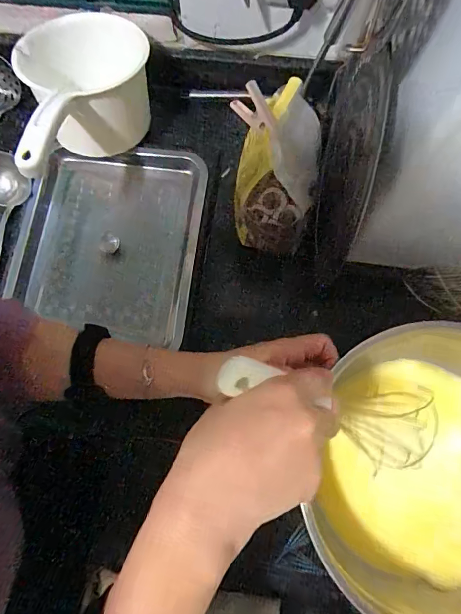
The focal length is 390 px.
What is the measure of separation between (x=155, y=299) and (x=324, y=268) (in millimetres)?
229

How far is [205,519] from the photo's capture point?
20.8cm

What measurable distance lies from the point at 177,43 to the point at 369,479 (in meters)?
0.59

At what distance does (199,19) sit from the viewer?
508 mm

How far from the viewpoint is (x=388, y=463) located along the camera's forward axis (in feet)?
1.29

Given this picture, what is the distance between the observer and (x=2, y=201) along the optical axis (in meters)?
0.55

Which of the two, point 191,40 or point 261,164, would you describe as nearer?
point 261,164

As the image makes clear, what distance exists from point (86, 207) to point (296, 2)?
0.37 meters

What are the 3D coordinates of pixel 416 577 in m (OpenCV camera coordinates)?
(0.174, 0.255, 0.377)

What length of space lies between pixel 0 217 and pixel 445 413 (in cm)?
61.4

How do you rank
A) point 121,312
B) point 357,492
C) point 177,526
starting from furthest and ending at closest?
point 121,312, point 357,492, point 177,526

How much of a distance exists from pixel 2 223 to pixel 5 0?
304 mm

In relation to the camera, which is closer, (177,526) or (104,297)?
(177,526)

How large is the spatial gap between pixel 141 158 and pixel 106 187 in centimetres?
6.4

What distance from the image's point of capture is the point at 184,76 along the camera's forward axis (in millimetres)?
567

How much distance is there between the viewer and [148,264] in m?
0.55

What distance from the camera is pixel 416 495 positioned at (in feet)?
1.29

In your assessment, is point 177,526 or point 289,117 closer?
point 177,526

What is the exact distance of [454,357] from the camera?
1.340 feet

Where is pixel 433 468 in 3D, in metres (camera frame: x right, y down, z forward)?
(0.201, 0.161, 0.399)

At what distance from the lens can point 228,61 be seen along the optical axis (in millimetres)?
548

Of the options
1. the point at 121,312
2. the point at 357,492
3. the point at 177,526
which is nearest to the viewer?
the point at 177,526

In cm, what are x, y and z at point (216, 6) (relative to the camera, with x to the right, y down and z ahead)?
(-1.8, -37.4, 49.1)
